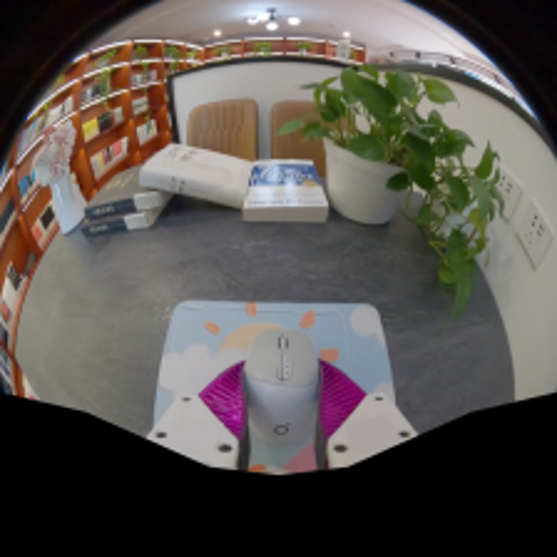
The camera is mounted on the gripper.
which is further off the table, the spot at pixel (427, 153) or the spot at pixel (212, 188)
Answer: The spot at pixel (427, 153)
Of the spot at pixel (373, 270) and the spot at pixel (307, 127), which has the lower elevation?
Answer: The spot at pixel (373, 270)
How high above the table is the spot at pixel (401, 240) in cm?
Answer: 0.0 cm
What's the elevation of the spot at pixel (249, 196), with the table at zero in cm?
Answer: 2.9 cm
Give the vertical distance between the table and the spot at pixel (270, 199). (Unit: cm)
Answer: 3.0 cm
